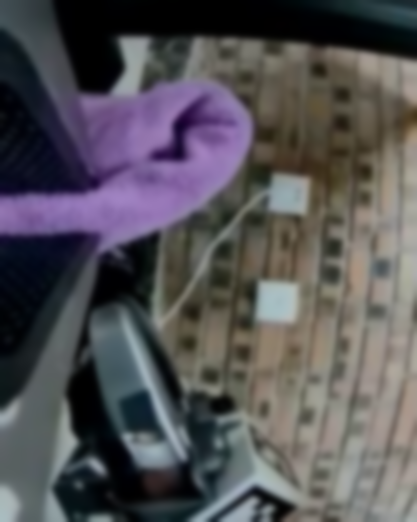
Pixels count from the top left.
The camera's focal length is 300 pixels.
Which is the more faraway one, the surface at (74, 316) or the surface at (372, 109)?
The more distant is the surface at (372, 109).
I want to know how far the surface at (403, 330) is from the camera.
Somewhere near 24.2 inches.
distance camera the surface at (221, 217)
The camera is 26.5 inches from the surface at (221, 217).
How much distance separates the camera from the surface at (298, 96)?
Its depth is about 24.6 inches.
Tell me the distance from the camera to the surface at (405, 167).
Depth: 23.4 inches.
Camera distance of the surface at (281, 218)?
About 25.6 inches from the camera.
